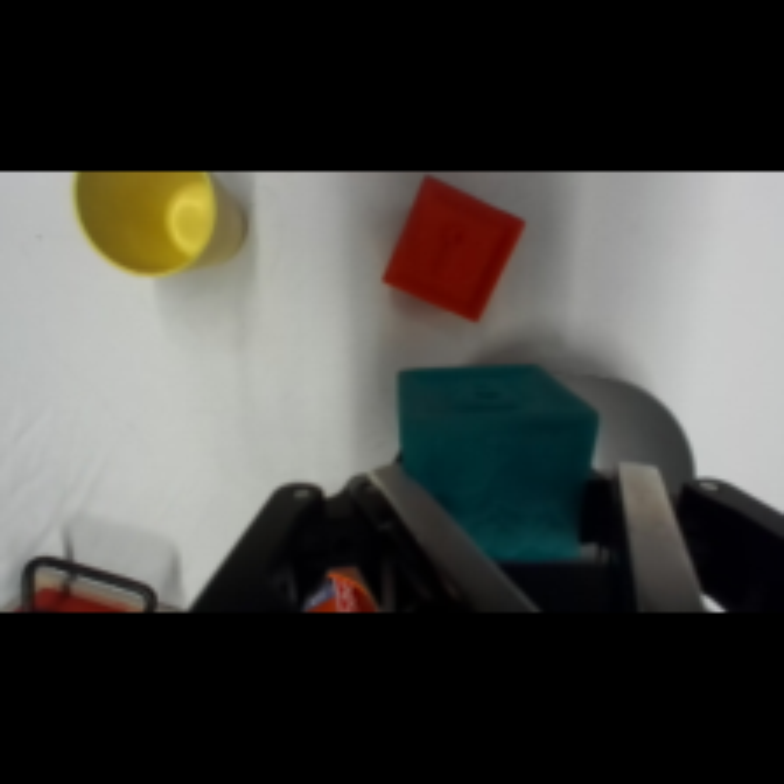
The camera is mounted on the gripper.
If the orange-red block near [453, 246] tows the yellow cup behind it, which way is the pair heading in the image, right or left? right
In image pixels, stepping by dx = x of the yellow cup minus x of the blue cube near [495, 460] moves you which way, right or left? left
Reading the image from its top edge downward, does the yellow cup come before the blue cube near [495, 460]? yes
